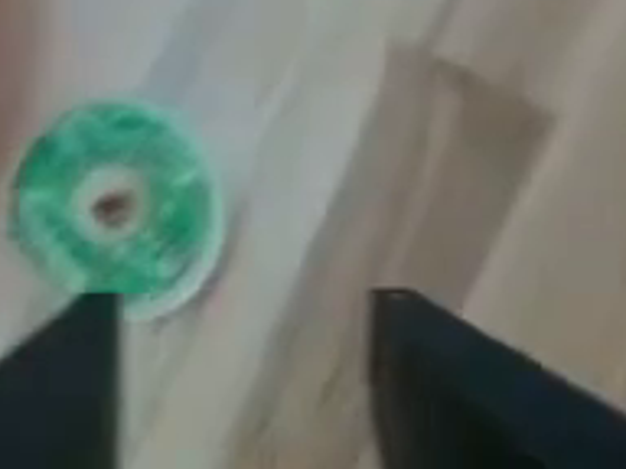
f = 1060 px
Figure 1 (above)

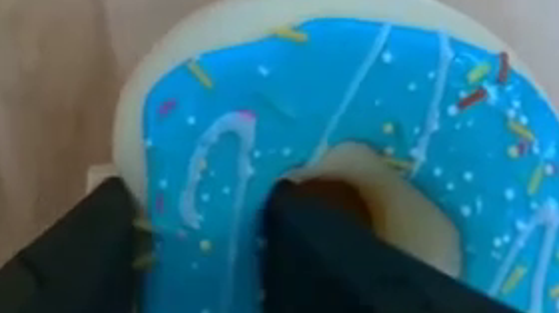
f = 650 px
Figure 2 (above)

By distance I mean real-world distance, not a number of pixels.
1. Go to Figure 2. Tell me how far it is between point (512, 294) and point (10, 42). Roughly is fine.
91 millimeters
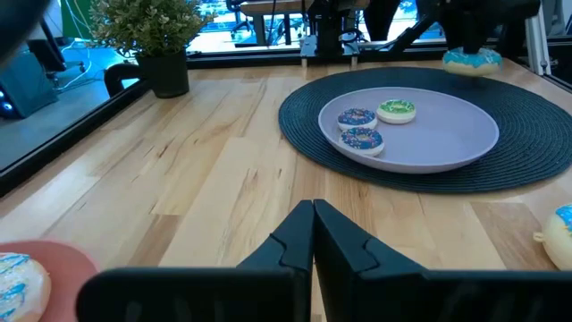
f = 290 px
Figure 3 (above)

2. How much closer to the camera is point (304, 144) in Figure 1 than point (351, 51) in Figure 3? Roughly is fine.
369 millimeters
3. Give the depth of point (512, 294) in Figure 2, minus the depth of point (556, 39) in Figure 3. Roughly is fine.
-470 millimeters
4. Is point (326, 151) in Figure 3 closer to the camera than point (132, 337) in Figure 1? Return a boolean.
false
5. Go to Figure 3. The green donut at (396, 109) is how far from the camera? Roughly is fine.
376 millimeters
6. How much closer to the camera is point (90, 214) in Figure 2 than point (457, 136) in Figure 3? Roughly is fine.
253 millimeters
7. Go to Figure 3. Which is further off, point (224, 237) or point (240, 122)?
point (240, 122)
